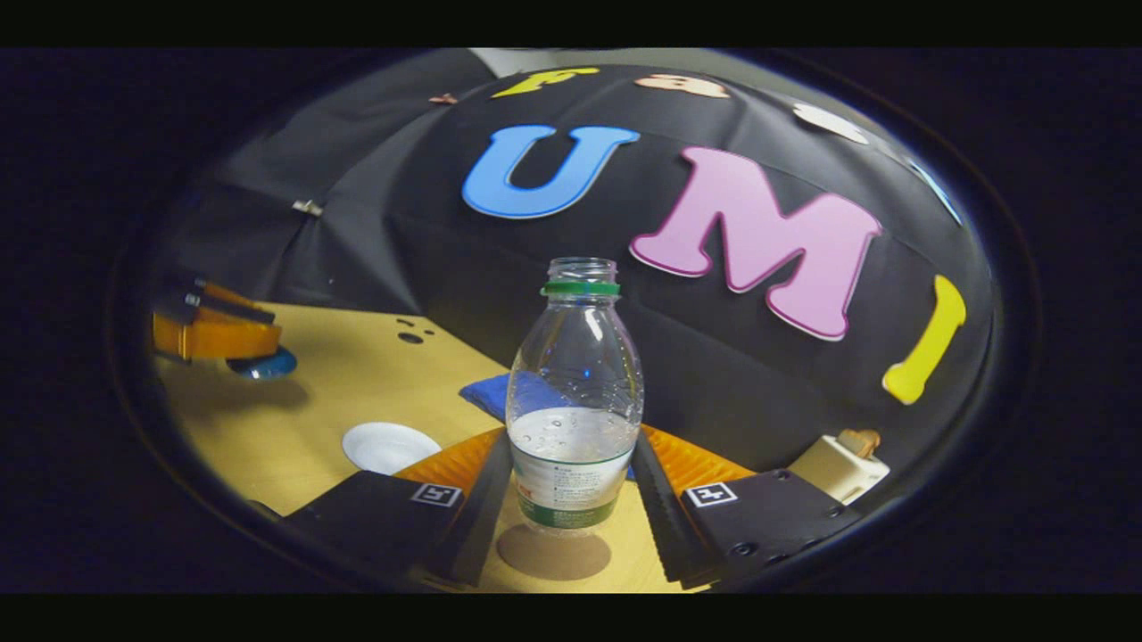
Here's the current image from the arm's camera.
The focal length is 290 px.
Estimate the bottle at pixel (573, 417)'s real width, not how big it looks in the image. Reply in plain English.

I'd put it at 5.8 centimetres.

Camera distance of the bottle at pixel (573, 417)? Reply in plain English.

I'd estimate 11.2 centimetres.

